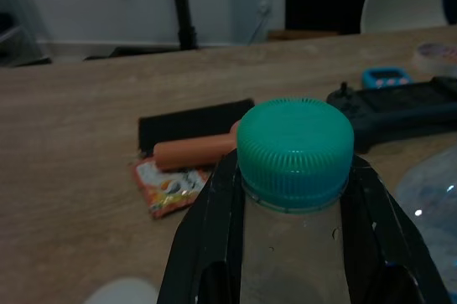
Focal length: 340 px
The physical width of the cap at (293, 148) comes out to 2.7 centimetres.
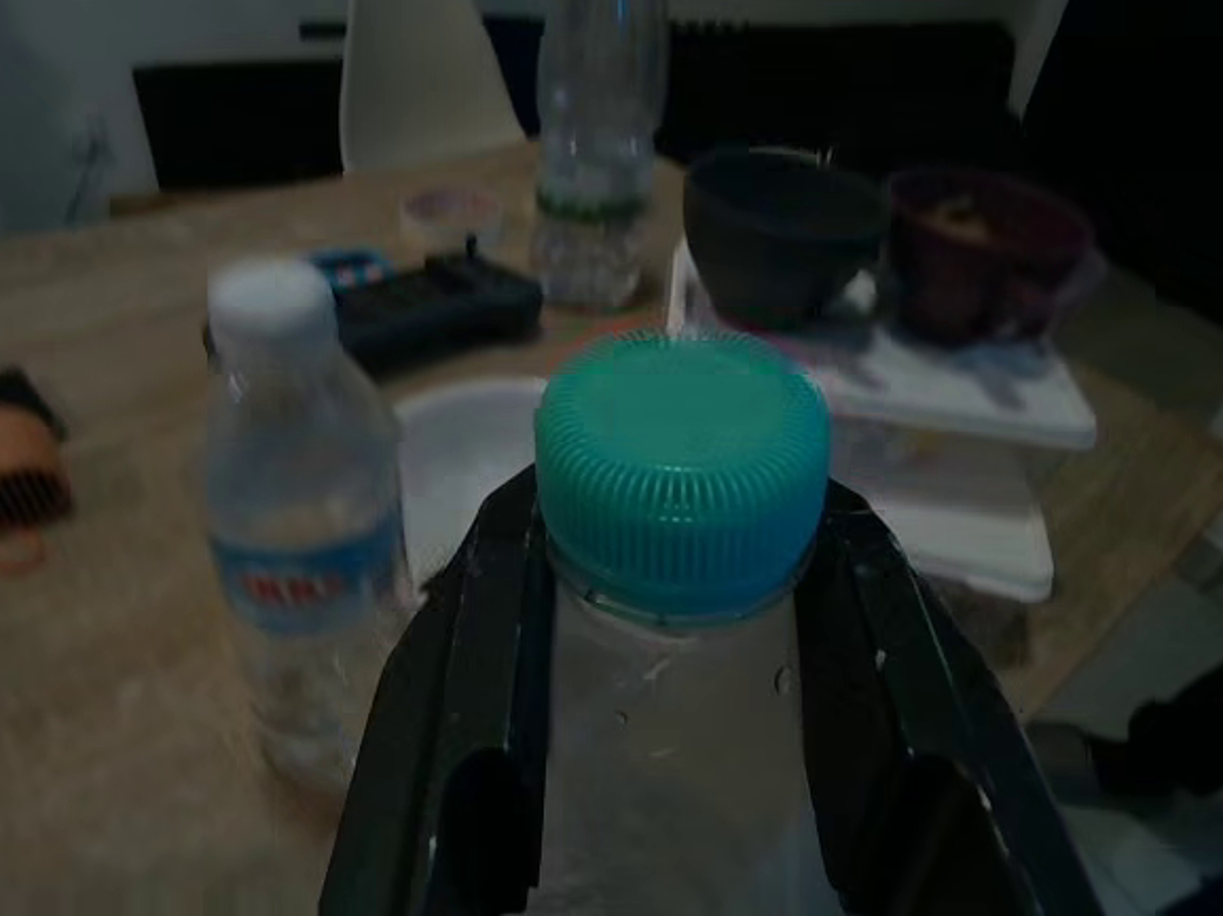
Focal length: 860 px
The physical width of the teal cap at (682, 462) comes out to 2.6 centimetres.
